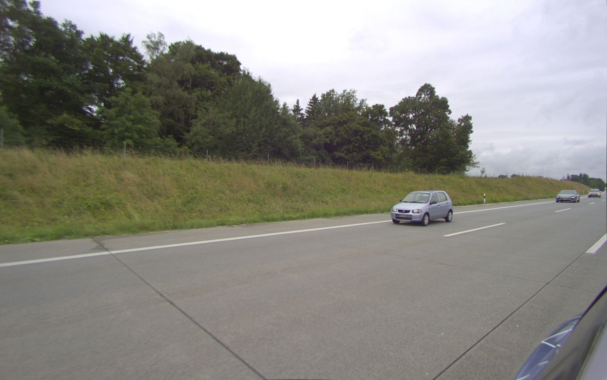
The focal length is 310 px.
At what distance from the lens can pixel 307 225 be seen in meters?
12.5

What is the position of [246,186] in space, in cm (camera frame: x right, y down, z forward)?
(-343, -2, 2017)

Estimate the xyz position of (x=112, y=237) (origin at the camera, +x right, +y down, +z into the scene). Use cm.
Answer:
(-576, 150, 968)

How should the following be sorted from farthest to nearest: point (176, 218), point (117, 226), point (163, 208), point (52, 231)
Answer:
point (163, 208), point (176, 218), point (117, 226), point (52, 231)

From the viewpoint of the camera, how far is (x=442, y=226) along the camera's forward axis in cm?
1229

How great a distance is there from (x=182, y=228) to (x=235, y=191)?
7360mm

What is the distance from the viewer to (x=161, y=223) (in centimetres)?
1425

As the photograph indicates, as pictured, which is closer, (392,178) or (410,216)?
(410,216)

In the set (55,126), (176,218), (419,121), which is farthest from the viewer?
(419,121)

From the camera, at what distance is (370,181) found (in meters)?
29.8

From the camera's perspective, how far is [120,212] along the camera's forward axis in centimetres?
1398

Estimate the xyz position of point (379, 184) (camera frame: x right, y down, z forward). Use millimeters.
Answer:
(7722, -188, 30095)

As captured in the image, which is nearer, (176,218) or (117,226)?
(117,226)

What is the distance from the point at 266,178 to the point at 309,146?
696 inches

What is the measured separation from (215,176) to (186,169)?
1.76 meters

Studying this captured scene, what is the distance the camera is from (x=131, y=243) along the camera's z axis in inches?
331

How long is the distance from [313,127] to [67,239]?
39.8 meters

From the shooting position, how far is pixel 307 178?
2495 centimetres

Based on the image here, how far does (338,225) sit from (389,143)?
35.3 m

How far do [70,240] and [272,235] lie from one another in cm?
573

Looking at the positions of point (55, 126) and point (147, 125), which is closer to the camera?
point (147, 125)

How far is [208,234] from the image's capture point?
1030cm

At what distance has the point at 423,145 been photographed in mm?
65388
